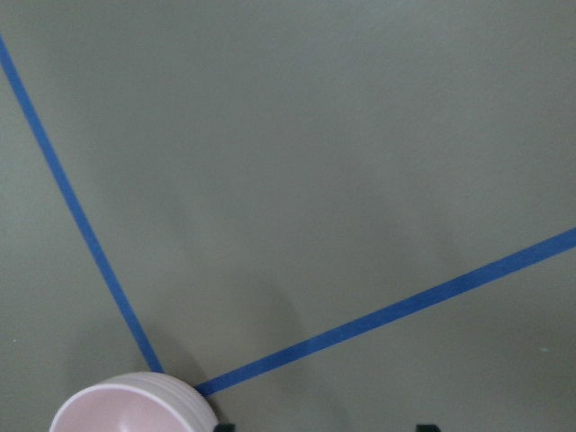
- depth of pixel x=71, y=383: 33 centimetres
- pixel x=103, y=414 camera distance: 29 centimetres
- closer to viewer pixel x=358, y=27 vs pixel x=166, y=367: pixel x=358, y=27
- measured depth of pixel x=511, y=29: 23 centimetres
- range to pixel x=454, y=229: 25 centimetres
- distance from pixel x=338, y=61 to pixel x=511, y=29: 10 centimetres
